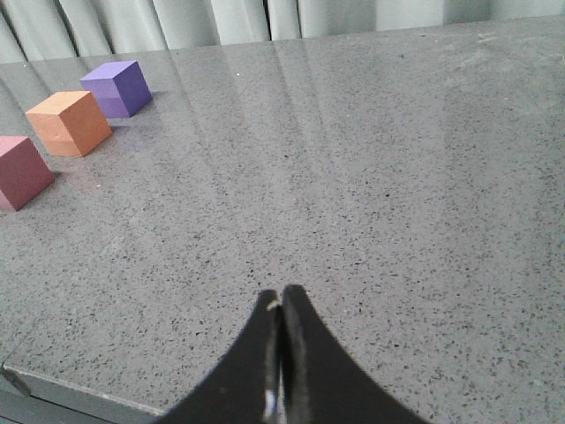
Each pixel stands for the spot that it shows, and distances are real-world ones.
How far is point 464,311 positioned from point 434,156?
0.169m

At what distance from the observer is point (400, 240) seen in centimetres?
31.6

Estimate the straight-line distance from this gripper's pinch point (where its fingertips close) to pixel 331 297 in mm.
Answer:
178

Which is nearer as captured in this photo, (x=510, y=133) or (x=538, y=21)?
(x=510, y=133)

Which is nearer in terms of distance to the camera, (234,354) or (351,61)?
(234,354)

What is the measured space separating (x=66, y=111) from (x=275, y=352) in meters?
0.536

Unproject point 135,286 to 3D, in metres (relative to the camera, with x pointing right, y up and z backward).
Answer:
(-0.119, -0.066, -0.345)

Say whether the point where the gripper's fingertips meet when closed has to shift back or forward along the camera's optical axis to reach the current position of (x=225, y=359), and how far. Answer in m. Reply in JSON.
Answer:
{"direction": "back", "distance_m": 0.038}

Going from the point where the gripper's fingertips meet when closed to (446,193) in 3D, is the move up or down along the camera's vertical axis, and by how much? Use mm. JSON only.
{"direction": "up", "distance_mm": 40}

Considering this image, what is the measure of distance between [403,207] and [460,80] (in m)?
0.226

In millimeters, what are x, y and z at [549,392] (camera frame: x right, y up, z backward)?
(129, -93, -213)

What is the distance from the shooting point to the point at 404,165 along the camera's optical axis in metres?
0.387

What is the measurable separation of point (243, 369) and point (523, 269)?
252mm

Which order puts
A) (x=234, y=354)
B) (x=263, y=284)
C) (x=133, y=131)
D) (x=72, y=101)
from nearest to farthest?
(x=234, y=354)
(x=263, y=284)
(x=72, y=101)
(x=133, y=131)

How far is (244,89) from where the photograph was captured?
0.619 m

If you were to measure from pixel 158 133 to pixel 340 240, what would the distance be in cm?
33.9

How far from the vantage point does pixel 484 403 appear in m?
0.216

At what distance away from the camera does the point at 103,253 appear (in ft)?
1.277

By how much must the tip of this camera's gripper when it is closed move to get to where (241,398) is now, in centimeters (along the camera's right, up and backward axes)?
(-0.8, 0.2, 5.1)

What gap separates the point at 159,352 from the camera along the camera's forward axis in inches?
11.30

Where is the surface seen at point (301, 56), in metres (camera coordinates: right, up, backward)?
(0.024, 0.228, -0.673)

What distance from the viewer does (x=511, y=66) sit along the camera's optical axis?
487 millimetres

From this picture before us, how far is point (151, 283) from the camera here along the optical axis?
0.343 m

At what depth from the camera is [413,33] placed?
0.639 metres

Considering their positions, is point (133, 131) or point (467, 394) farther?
point (133, 131)

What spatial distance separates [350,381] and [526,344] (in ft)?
0.680

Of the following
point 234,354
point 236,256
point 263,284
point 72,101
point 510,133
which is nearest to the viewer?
point 234,354
